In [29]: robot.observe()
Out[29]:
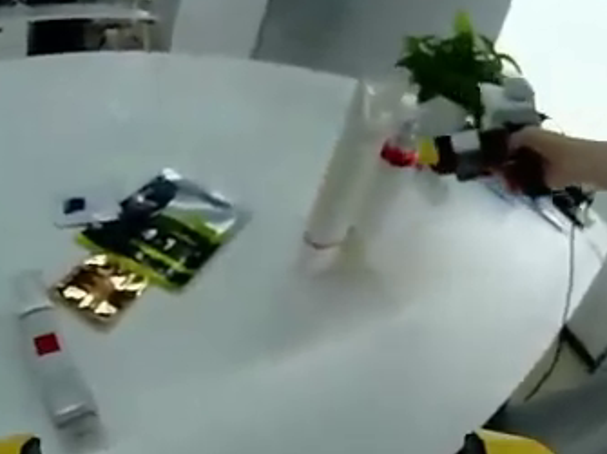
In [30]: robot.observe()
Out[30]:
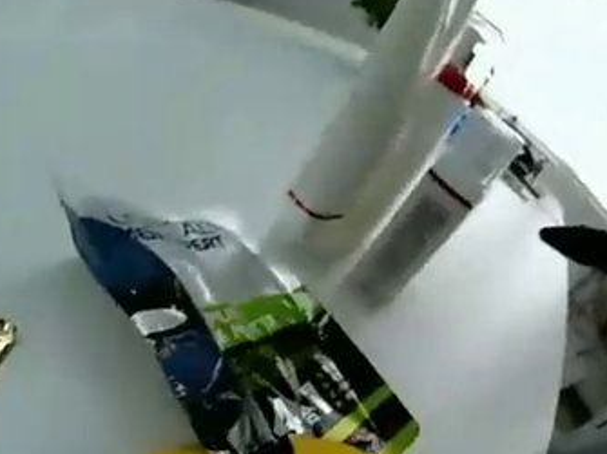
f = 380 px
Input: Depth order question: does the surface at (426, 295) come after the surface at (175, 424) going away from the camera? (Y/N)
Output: Y
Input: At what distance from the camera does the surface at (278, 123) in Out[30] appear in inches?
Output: 13.9 inches
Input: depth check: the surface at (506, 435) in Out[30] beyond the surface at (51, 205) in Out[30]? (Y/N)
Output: Y
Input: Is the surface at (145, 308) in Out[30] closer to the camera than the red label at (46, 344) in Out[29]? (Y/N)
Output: Y
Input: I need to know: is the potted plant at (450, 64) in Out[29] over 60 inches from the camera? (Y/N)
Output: N
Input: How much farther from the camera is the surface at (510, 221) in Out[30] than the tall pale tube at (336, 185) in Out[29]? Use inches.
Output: 10.2 inches
